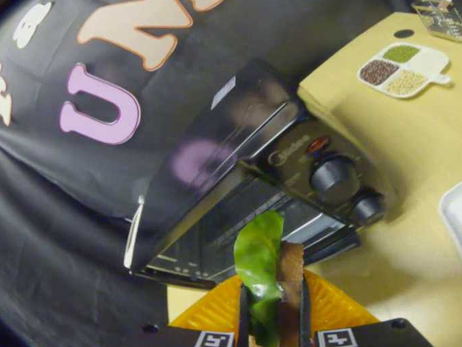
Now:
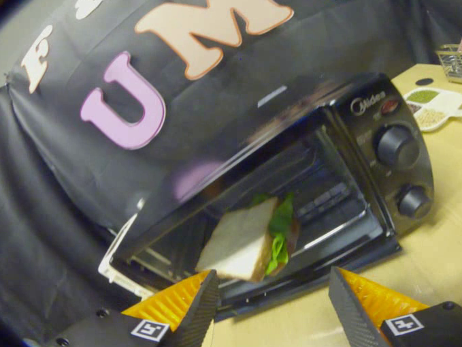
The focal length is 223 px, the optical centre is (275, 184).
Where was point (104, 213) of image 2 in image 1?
[114, 206]
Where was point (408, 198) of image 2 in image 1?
[361, 206]
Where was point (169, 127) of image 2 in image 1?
[147, 116]
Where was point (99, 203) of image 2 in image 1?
[106, 199]
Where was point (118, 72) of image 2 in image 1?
[79, 82]
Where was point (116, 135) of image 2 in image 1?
[101, 135]
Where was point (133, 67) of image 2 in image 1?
[91, 74]
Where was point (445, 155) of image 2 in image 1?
[422, 129]
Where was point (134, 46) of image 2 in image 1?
[84, 55]
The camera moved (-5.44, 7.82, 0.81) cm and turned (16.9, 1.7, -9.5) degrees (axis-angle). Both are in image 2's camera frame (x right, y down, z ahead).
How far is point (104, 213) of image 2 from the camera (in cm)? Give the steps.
Same point in image 1: (114, 206)
Lens distortion: too large to triangulate
Depth by eye ≈ 72.1 cm
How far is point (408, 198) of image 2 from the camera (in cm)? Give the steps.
Same point in image 1: (361, 206)
Lens distortion: too large to triangulate
Depth by eye ≈ 17.5 cm
